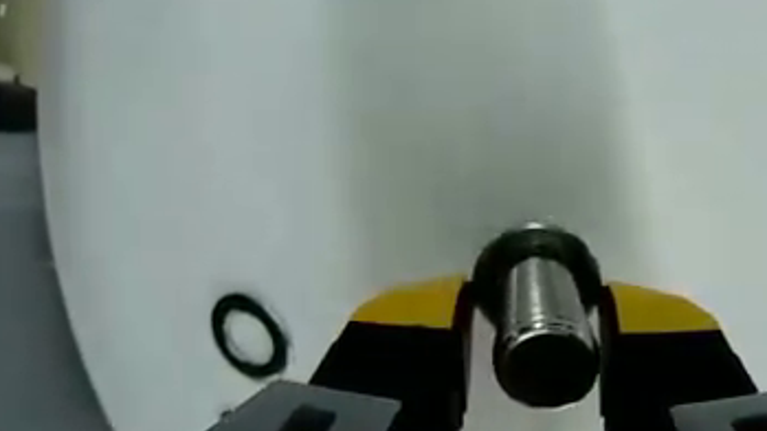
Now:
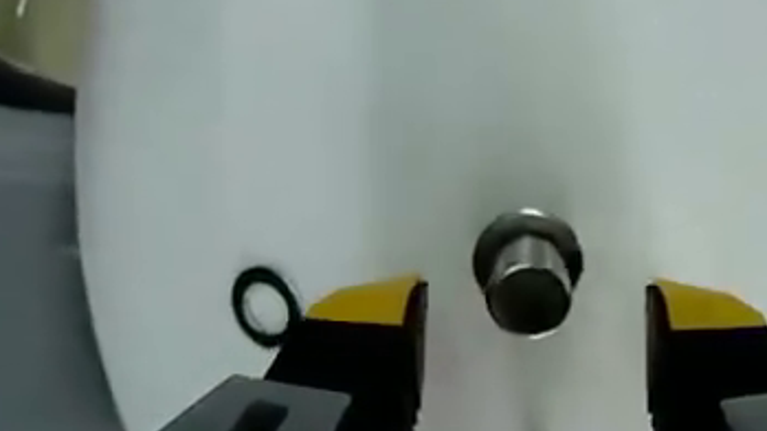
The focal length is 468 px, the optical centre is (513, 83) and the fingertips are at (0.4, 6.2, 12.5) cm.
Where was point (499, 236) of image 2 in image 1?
[505, 257]
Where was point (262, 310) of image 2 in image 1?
[244, 339]
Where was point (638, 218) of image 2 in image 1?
[634, 209]
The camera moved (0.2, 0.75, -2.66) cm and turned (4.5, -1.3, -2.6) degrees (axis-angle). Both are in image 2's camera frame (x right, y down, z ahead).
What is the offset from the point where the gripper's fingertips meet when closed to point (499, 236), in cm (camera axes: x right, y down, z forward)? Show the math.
Same point in image 1: (505, 257)
Lens distortion: small
Without the rotation = (505, 257) rotated by (-4.5, 1.3, 2.6) degrees = (507, 300)
Disparity in y = 300 − 236 = 64 px
Pixels from centre = 300 − 83 = 217 px
Depth = (focal length × move down − pixels from centre × move ahead) ÷ disparity = (468 × 0.75 − 217 × (-2.66)) ÷ 64 = (351 − (-577.22)) ÷ 64 = 928.22 ÷ 64 = 14.5 cm
Right of the camera ≈ -0.4 cm
Down from the camera ≈ 4.9 cm
Offset = (right, down, depth) − fingertips = (-0.4, 4.9, 14.5) − (0.4, 6.2, 12.5) = (-0.8, -1.3, 2.0) cm
Between the fingers? no
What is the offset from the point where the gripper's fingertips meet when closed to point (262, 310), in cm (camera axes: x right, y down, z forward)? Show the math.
Same point in image 1: (244, 339)
Lens distortion: too large to triangulate
Estimated depth ≈ 15.5 cm
Right of the camera ≈ -10.3 cm
Down from the camera ≈ 9.3 cm
Offset = (right, down, depth) − fingertips = (-10.3, 9.3, 15.5) − (0.4, 6.2, 12.5) = (-10.7, 3.1, 3.0) cm
Between the fingers? no
